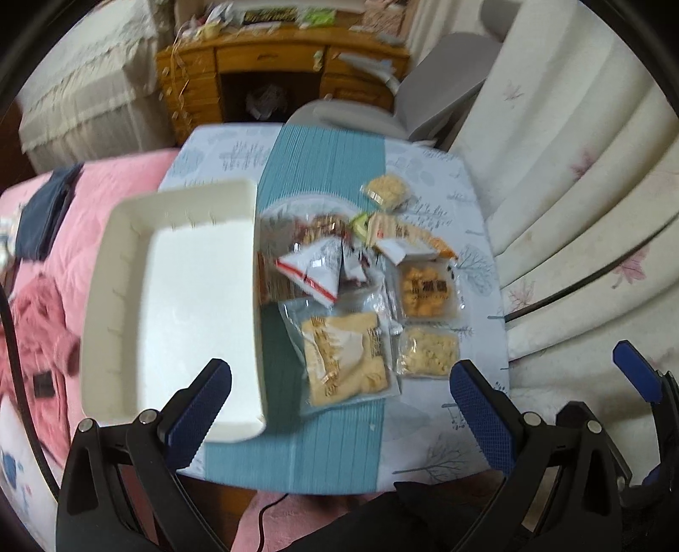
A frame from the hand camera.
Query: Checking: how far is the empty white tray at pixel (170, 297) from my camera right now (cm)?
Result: Roughly 30 centimeters.
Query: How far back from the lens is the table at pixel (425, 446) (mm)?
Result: Around 288 millimeters.
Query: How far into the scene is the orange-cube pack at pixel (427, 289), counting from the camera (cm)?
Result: I'd say 33 centimeters.
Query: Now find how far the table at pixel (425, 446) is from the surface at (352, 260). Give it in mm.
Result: Around 267 millimeters.
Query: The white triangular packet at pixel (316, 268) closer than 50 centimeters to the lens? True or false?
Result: true
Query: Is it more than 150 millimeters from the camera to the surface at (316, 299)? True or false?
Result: true
